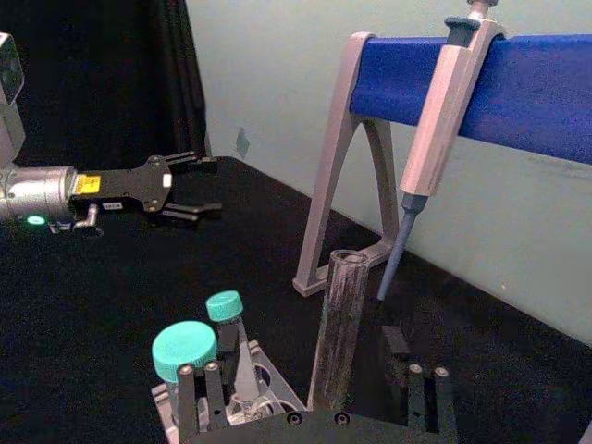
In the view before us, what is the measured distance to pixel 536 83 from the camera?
22.1 cm

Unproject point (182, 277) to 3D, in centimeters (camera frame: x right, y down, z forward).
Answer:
(-14.1, 7.1, 46.1)

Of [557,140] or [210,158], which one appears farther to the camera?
[210,158]

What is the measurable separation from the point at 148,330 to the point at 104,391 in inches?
2.95

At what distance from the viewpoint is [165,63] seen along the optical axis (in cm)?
89.2

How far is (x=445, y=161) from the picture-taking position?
0.26 metres

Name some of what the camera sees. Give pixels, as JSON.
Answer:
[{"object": "tube", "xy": [338, 324]}]

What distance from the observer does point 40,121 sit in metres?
0.82

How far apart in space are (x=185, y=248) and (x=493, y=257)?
40.0 centimetres

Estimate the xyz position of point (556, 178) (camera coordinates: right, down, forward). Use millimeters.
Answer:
(243, -41, 333)

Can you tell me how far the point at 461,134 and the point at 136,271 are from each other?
1.352 feet

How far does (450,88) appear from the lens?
0.24 metres

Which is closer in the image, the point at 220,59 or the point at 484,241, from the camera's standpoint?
the point at 484,241

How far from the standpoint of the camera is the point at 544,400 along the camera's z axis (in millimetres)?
293

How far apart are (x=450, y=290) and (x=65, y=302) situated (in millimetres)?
448

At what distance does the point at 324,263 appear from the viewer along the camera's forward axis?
48.2 centimetres

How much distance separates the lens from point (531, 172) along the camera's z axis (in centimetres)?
35.0

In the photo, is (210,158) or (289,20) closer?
(210,158)
